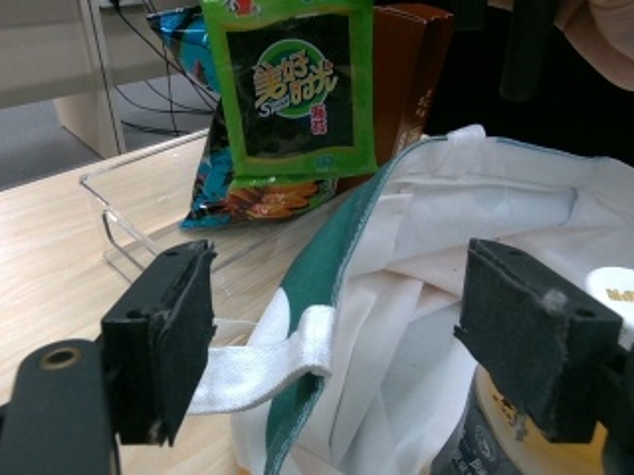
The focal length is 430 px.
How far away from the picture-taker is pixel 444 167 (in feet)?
0.85

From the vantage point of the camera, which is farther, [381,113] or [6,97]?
[6,97]

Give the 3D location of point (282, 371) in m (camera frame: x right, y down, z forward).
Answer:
(-0.011, 0.042, 0.136)

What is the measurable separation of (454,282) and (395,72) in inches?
6.64

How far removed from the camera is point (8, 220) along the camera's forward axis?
15.40 inches

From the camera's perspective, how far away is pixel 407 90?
1.103ft

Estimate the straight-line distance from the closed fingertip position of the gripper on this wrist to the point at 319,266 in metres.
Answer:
0.07

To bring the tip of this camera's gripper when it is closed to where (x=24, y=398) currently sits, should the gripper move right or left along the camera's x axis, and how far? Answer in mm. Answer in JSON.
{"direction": "left", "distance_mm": 44}

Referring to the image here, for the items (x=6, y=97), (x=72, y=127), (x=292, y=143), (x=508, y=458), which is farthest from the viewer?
(x=72, y=127)

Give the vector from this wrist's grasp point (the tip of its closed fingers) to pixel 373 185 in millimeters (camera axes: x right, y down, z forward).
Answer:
(20, -32, 84)

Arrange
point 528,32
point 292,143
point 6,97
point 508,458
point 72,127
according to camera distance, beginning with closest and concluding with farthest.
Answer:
1. point 508,458
2. point 528,32
3. point 292,143
4. point 6,97
5. point 72,127

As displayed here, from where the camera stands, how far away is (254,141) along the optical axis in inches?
12.78

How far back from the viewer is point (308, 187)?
0.38 m

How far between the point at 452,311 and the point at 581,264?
10.0cm

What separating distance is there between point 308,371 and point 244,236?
0.935 ft

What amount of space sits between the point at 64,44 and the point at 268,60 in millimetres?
1431

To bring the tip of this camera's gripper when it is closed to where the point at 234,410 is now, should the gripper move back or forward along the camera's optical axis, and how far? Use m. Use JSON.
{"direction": "forward", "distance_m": 0.028}

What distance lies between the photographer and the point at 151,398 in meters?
0.07

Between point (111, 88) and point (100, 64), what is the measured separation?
0.09 m

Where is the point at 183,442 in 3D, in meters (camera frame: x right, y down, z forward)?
(-0.078, 0.120, 0.248)

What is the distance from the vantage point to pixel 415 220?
284 mm

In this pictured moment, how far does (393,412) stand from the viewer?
0.889 feet

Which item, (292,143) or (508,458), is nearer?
(508,458)

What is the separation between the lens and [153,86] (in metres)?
2.03

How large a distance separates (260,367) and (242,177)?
0.22 m

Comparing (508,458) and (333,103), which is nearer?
(508,458)

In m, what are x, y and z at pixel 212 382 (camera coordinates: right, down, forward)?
(-0.036, 0.051, 0.148)
